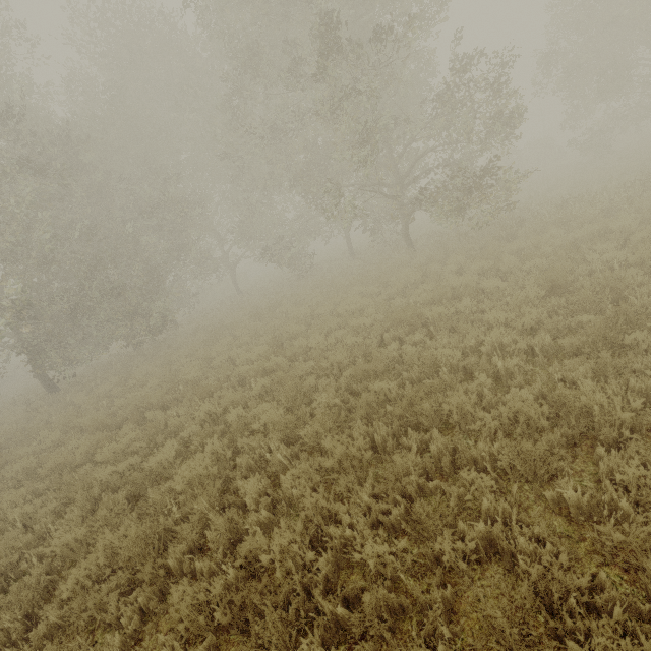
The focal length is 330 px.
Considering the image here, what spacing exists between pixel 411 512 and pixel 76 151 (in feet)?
58.5

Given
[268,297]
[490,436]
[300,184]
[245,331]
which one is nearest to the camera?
[490,436]

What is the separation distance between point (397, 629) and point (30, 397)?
2182 centimetres

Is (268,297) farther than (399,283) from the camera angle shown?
Yes

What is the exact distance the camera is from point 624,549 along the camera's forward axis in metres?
2.79

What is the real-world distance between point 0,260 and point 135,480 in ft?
42.0

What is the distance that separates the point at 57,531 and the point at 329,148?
56.3 feet

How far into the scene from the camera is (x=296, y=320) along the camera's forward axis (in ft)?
42.9

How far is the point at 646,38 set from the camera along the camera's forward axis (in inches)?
598

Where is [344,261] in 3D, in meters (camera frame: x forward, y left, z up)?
(21.62, -1.25, 4.22)

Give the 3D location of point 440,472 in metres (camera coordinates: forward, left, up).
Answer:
(4.18, -1.48, -1.89)

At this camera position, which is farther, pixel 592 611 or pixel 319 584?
pixel 319 584

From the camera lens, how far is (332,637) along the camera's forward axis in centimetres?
291

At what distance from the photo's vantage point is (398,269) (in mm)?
14102

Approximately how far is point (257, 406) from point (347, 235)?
54.6 ft

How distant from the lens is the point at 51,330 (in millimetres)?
13906

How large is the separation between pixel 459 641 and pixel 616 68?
25134 mm

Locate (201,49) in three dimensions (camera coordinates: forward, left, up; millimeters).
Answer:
(16594, 6300, 14079)

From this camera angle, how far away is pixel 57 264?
13.8m

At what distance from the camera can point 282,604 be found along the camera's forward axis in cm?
318

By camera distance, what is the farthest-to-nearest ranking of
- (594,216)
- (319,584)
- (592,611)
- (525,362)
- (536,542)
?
(594,216) → (525,362) → (319,584) → (536,542) → (592,611)

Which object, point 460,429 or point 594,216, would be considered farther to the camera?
point 594,216

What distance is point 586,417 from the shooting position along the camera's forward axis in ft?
12.2
